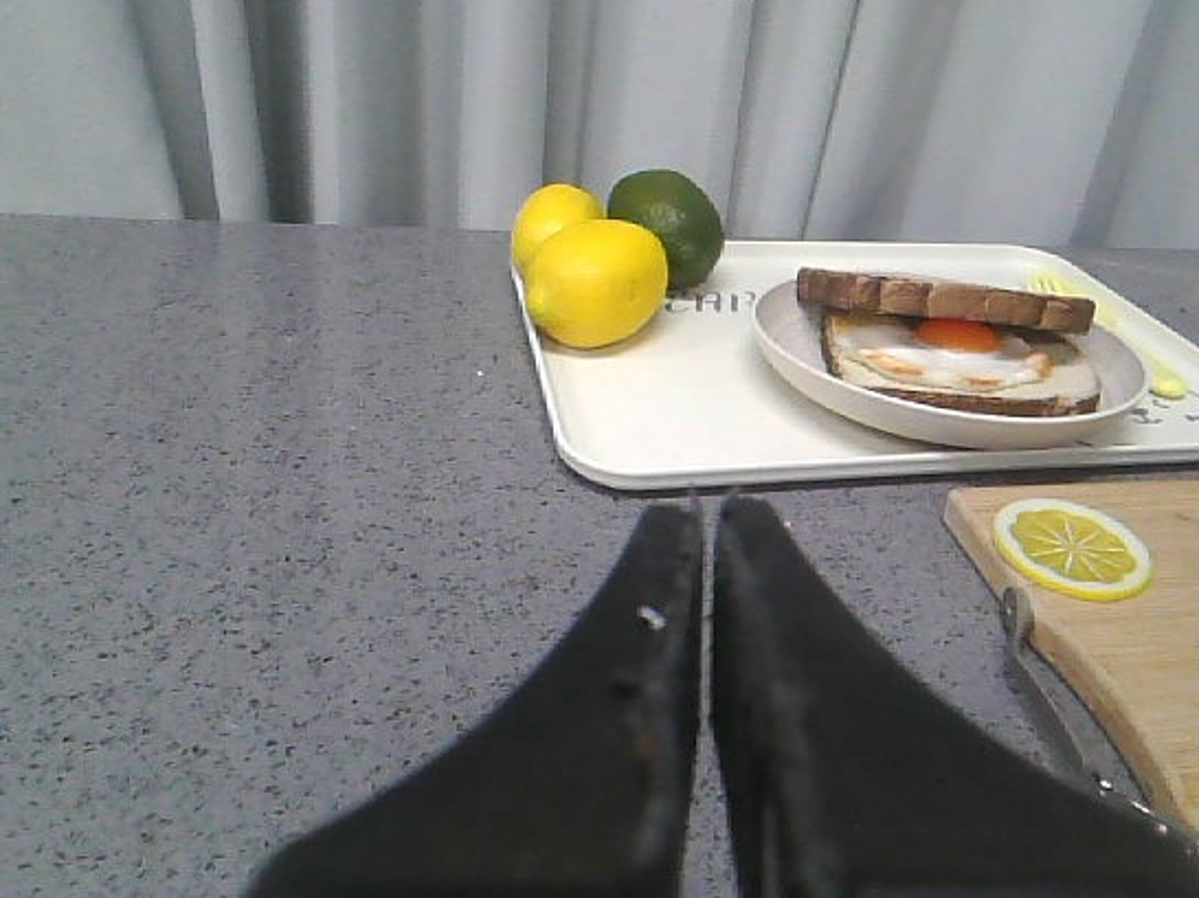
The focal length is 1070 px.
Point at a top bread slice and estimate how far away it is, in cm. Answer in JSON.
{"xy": [850, 293], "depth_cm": 52.1}
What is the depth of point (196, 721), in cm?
31.6
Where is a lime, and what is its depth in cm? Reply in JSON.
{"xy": [662, 200], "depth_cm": 61.2}
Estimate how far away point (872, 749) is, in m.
0.071
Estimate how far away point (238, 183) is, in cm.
67.0
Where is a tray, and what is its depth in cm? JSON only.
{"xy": [681, 405], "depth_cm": 51.7}
